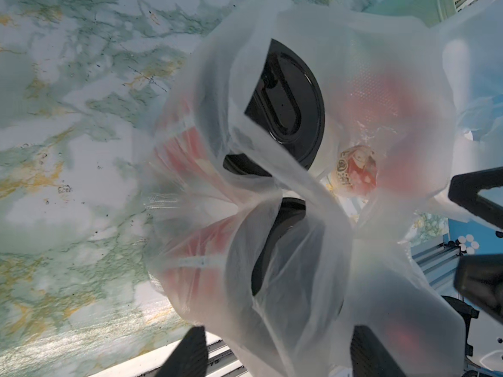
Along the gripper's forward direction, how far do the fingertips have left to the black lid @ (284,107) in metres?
0.109
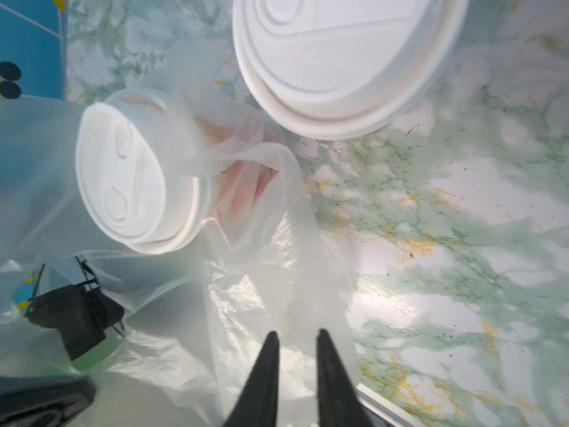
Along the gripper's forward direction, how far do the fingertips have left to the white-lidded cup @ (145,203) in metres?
0.049
